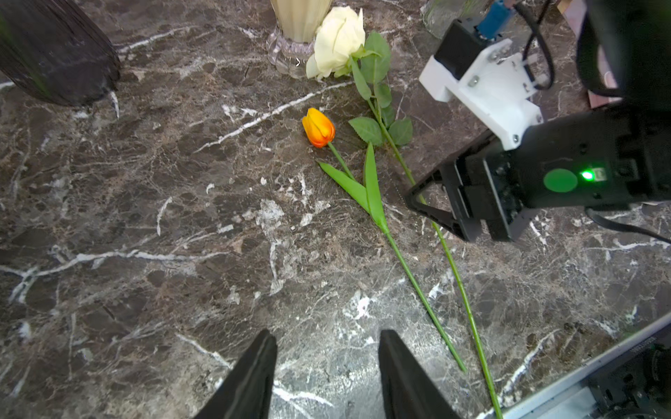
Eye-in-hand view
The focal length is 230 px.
What is the Euclidean distance from the gripper fingertips to the orange tulip bud near (x=320, y=130)? Tell me briefly.
Answer: Close to 9.2 inches.
How far sideways must you move the gripper to be aligned with the green stem near (x=430, y=310)? Tell me briefly.
Answer: About 4.7 inches to the right, I think.
How far away from the viewer does the green stem near (x=430, y=310) sit? Tell me briefly.
Answer: Looks like 10.8 inches.
